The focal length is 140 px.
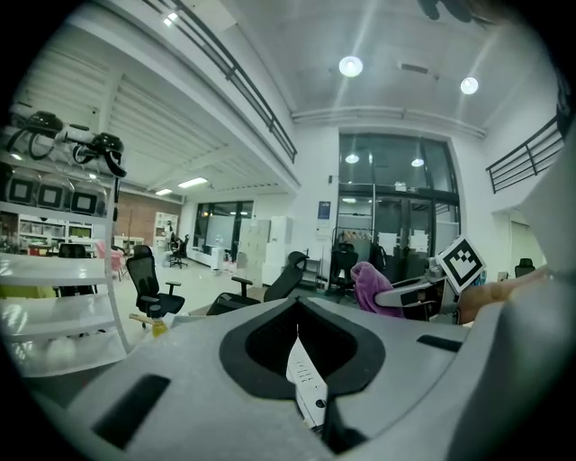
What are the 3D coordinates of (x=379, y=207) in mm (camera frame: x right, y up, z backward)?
(2141, 598, -3069)

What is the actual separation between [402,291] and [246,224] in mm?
3629

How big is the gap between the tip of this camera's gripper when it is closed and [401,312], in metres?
0.207

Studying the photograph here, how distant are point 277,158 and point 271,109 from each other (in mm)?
1130

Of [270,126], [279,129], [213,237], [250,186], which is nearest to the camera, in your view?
[270,126]

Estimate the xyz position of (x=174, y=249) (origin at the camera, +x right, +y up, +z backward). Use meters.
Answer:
(-3.999, -0.621, -3.668)

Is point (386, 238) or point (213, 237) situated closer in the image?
point (386, 238)

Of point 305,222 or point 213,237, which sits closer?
point 305,222

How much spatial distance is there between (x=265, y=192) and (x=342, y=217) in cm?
225.6

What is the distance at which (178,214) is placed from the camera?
4.714 metres

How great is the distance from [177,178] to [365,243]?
17.187 ft

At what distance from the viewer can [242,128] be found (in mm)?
1484

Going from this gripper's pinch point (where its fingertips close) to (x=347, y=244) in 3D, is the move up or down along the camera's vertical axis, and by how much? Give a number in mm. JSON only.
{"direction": "down", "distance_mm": 194}

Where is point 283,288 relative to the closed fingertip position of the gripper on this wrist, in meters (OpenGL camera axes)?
(-0.104, -0.454, -1.038)

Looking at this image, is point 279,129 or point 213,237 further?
point 213,237

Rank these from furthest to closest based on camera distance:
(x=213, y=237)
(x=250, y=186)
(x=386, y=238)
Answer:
(x=213, y=237), (x=250, y=186), (x=386, y=238)

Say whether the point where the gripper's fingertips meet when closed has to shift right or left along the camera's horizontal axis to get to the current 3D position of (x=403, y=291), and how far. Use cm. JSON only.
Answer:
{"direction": "right", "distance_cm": 16.8}

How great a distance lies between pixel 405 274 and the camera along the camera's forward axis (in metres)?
2.700

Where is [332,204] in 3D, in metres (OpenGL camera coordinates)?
(0.947, 0.651, -3.237)

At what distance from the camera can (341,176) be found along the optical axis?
11.271 feet

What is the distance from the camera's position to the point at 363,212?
317.1 centimetres

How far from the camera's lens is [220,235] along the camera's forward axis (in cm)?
457.6

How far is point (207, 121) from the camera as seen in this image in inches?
44.25

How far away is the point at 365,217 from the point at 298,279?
2.801 metres

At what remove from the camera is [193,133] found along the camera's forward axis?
158.2 centimetres

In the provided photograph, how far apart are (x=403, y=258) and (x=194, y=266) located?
6265 millimetres

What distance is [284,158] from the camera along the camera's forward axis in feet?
8.243
